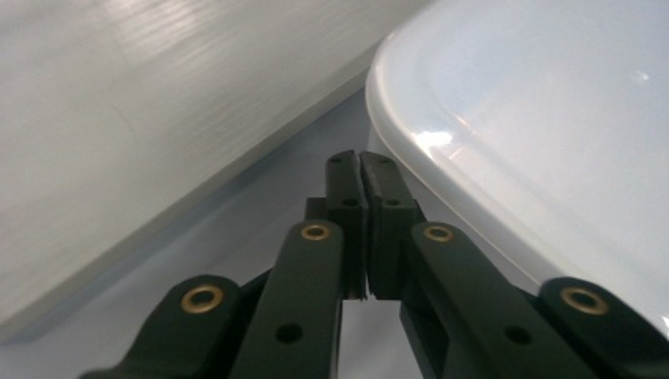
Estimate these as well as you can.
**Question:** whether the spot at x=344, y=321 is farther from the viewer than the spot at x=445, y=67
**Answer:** no

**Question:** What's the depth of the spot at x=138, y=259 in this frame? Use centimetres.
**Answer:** 13.1 centimeters

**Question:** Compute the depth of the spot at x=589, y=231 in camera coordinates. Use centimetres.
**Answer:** 11.7 centimeters

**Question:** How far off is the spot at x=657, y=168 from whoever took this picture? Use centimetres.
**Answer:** 13.3 centimeters

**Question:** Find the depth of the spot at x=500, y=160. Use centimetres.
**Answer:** 12.9 centimeters

